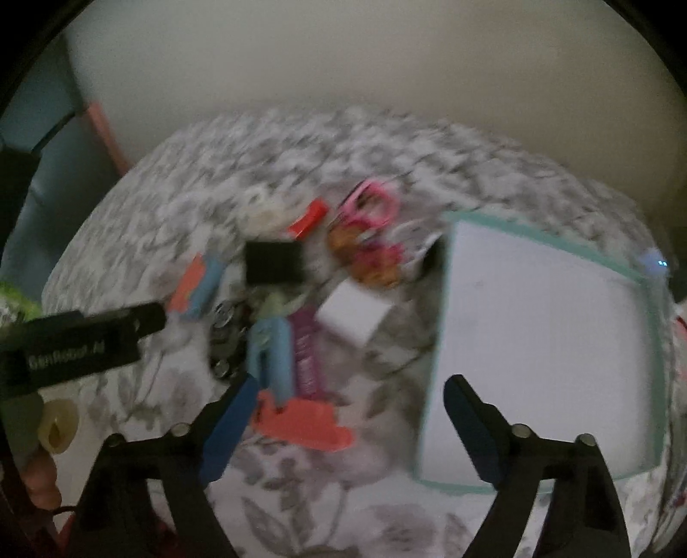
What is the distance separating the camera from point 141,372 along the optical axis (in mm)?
201

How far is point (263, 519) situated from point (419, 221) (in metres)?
0.31

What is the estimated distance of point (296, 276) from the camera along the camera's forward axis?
21.4 cm

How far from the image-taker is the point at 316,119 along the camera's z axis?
16.38 inches

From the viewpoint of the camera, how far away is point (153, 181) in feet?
1.29

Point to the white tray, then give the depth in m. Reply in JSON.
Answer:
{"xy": [545, 335], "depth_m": 0.188}

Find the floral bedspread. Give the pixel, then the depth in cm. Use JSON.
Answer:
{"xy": [301, 163], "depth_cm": 33.3}

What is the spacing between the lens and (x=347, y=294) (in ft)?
0.64

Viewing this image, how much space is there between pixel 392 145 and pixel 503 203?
185mm

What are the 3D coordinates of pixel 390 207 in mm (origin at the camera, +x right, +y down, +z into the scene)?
(45, -101, 268)

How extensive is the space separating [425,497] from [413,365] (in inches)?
4.01

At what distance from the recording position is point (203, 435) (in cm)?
6.6

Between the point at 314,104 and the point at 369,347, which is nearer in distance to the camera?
the point at 369,347

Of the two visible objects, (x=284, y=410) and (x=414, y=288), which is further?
(x=414, y=288)

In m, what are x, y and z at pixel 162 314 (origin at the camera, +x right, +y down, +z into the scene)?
(-0.107, 0.007, 0.124)

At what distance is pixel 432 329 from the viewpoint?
0.21 meters

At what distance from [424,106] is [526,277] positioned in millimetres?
421

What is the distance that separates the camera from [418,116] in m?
0.40

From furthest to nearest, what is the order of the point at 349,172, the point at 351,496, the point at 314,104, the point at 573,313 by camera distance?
the point at 314,104, the point at 349,172, the point at 573,313, the point at 351,496
